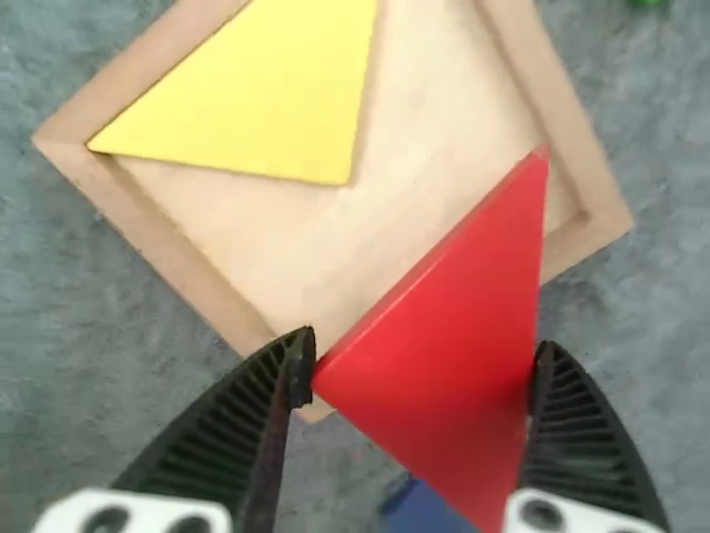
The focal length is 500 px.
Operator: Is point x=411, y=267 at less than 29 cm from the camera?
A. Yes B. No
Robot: A.
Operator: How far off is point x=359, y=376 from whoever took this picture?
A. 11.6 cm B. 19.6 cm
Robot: A.
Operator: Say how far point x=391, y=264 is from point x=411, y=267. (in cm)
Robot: 0.7 cm.
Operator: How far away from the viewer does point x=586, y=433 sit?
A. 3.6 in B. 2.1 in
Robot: A.
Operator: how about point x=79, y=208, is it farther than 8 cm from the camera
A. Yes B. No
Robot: A.
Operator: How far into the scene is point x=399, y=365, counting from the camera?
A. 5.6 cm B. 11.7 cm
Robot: B.
